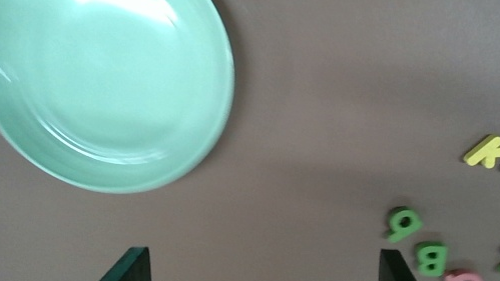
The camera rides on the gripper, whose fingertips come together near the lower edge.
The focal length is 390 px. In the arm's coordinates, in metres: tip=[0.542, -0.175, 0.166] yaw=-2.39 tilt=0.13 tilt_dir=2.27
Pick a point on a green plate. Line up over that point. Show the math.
Green plate: at (101, 67)
Where the gripper would land: (277, 153)
Error right in the picture: about -0.141 m
Error up in the picture: about 0.077 m
Picture right, in the arm's axes = (cos(yaw), sin(yaw)) = (cos(-2.39), sin(-2.39)) = (-0.731, -0.683)
Picture up, in the arm's axes = (-sin(yaw), cos(yaw)) = (0.683, -0.731)
Move = error right * picture right + error up * picture up = -0.141 * (-0.731, -0.683) + 0.077 * (0.683, -0.731) = (0.156, 0.040) m
New position = tip + move = (0.542, -0.175) + (0.156, 0.040) = (0.698, -0.135) m
Length of the move = sqrt(0.156^2 + 0.040^2) = 0.161 m
Already lined up (within 0.02 m)? 0.161 >= 0.02, so no
